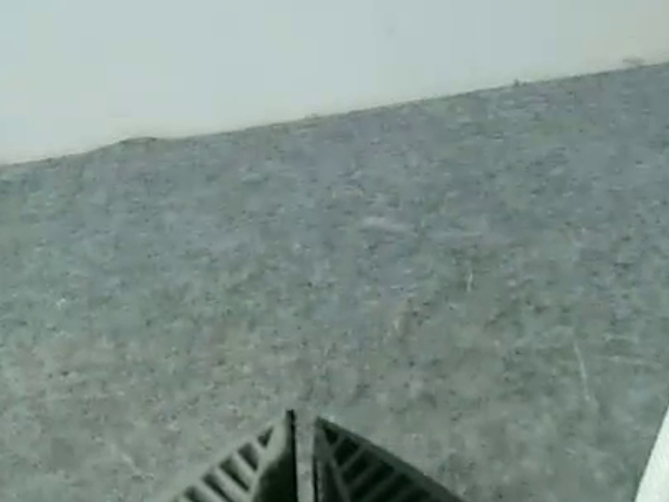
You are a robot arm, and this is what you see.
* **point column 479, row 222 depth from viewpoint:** 37.4 centimetres.
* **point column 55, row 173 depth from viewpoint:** 49.1 centimetres.
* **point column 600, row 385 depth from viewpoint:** 27.3 centimetres.
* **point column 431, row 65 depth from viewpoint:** 50.5 centimetres.
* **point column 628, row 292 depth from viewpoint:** 31.3 centimetres.
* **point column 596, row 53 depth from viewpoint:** 50.0 centimetres.
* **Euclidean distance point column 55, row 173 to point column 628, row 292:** 35.7 centimetres.
